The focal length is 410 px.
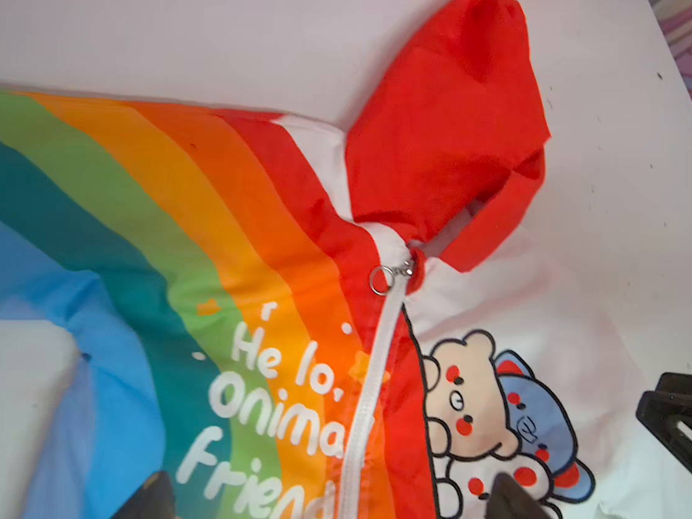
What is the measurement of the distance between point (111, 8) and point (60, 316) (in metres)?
0.224

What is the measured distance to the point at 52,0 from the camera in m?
0.290

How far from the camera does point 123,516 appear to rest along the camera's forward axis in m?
0.076

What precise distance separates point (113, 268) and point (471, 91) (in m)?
0.322

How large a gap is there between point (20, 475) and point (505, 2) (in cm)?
52.8

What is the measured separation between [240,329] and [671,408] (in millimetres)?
238

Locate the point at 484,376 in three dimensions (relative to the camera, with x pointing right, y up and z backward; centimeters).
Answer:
(11.0, -8.8, -33.9)

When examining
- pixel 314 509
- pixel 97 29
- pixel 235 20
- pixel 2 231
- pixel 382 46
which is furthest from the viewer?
pixel 382 46

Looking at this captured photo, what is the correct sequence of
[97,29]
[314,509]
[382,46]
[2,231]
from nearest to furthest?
[2,231] → [314,509] → [97,29] → [382,46]

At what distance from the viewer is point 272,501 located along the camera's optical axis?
0.816 feet

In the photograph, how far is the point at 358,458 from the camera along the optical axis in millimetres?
286

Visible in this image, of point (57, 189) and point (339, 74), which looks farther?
point (339, 74)

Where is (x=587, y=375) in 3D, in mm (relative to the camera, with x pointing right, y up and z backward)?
(195, -89, -351)

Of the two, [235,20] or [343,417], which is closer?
[343,417]

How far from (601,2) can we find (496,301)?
46.8 centimetres

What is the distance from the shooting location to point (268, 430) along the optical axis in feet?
0.860

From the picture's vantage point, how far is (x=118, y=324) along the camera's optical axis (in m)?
0.235

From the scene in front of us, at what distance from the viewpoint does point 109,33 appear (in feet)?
0.986

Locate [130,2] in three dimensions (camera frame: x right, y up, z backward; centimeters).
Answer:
(-16.8, 18.8, -31.4)

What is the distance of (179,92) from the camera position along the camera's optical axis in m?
0.311

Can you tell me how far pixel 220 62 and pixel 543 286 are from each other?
33.6 centimetres

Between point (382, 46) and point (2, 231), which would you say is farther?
point (382, 46)

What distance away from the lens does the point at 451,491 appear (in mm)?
298
